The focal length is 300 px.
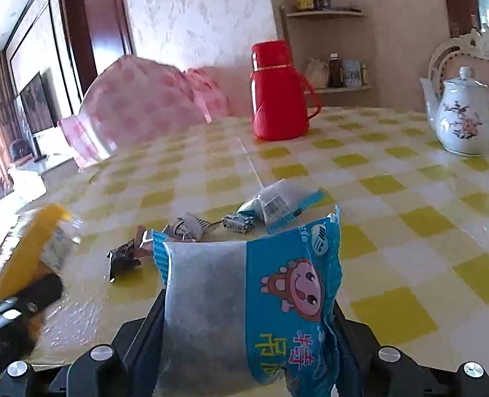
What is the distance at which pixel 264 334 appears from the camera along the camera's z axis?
0.086 metres

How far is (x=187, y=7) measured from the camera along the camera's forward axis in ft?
4.240

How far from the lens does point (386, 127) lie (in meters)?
0.680

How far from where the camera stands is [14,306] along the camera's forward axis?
4.48 inches

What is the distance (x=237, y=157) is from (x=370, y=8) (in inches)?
44.75

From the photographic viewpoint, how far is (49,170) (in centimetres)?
259.1

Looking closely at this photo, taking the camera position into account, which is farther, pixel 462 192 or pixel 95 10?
pixel 95 10

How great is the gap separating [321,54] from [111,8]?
156.0 centimetres

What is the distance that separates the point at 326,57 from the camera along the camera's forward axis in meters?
1.267

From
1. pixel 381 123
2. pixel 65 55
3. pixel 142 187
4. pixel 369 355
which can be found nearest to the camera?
pixel 369 355

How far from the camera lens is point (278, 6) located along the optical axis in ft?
3.581

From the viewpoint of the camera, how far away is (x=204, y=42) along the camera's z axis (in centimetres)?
134.6

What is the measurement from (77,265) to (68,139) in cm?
104.9

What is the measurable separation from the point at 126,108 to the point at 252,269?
1276 millimetres

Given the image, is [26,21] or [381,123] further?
[26,21]

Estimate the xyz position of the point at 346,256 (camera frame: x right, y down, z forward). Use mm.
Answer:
(100, 56, 279)

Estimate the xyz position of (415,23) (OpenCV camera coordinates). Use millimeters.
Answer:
(768, -818, 1034)
